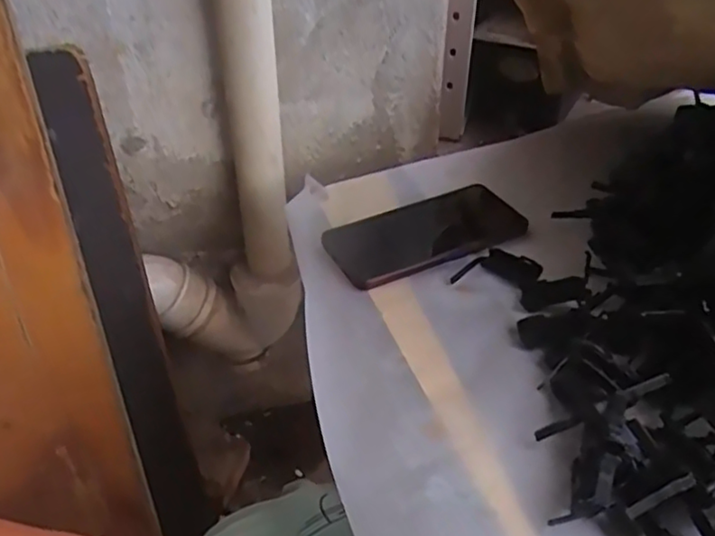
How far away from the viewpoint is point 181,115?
641 mm

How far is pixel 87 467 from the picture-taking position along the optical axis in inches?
26.62

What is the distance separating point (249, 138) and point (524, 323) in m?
0.337

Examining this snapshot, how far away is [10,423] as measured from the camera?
65.1 cm

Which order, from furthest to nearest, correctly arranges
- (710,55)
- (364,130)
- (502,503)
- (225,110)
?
(364,130), (225,110), (710,55), (502,503)

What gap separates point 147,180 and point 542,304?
1.397ft

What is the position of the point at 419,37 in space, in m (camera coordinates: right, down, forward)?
(0.062, -0.232, 0.645)

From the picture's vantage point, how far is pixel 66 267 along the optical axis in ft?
1.922

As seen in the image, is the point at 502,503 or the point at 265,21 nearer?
the point at 502,503

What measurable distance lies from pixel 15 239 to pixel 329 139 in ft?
1.059

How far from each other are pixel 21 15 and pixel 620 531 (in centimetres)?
58.4

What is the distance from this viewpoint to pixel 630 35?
0.445 m

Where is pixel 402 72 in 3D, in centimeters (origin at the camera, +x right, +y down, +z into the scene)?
(4.7, -20.4, 66.9)

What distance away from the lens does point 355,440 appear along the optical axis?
38.6cm

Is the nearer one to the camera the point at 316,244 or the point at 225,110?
the point at 316,244

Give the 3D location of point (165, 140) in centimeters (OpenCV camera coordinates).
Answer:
(-19.5, -13.0, 65.2)

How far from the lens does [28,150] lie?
0.547 m

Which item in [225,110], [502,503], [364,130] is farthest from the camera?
[364,130]

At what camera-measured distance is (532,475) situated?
0.365 metres

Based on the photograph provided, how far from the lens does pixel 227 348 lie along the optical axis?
30.19 inches

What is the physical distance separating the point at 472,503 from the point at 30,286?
0.455m

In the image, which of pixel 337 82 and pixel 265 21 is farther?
pixel 337 82

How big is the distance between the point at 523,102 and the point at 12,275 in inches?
22.52
